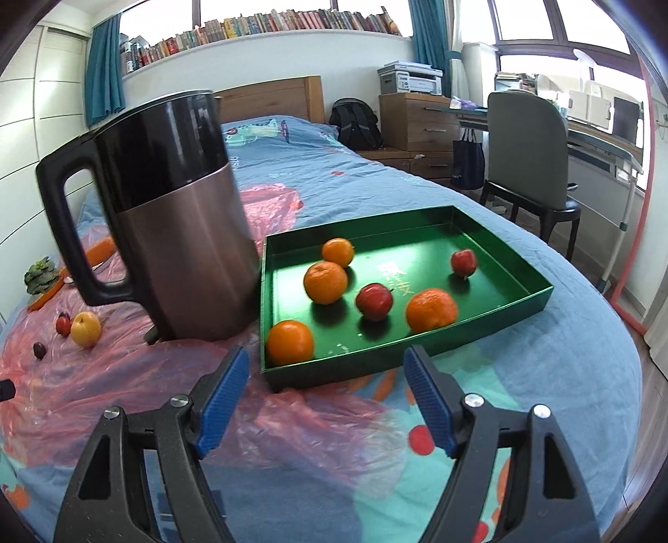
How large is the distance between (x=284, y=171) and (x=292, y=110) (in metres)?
1.020

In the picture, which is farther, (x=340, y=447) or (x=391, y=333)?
(x=391, y=333)

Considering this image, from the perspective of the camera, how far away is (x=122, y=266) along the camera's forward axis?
1.230ft

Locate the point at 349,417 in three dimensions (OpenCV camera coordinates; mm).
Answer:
(16, 96, 160)

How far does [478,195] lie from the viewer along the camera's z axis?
1608 millimetres

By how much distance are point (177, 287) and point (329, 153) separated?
105.5 cm

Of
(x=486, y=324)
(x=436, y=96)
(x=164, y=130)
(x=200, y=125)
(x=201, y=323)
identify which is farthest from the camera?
(x=436, y=96)

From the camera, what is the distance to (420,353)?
3.95 inches

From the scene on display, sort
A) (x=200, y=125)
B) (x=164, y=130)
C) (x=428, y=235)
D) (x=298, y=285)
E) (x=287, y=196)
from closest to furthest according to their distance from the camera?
1. (x=164, y=130)
2. (x=200, y=125)
3. (x=298, y=285)
4. (x=428, y=235)
5. (x=287, y=196)

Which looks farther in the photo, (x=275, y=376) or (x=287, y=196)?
(x=287, y=196)

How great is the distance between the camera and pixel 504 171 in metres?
0.839

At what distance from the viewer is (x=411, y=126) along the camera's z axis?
141.3 cm

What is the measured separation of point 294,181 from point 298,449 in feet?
2.221

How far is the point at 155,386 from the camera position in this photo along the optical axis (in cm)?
18.4

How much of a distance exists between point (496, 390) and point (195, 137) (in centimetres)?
31.0

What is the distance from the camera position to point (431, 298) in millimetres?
199

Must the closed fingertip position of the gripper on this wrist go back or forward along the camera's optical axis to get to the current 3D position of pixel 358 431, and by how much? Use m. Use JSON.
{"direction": "forward", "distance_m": 0.021}

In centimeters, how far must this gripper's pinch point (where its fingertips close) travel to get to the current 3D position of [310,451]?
7.6

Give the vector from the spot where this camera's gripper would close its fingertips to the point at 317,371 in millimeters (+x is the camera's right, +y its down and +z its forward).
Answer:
(-8, 31, 52)

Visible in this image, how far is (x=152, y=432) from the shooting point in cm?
5.7

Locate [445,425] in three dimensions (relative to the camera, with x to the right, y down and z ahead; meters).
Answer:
(0.037, 0.045, 0.064)

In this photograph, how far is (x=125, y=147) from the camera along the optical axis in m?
0.127

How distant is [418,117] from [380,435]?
1.808m

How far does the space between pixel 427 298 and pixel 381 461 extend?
0.132 metres

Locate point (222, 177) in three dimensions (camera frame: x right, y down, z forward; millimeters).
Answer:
(-91, -89, 199)

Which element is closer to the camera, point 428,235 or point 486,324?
point 486,324

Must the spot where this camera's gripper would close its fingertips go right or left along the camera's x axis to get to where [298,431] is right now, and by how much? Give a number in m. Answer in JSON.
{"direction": "left", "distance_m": 0.019}
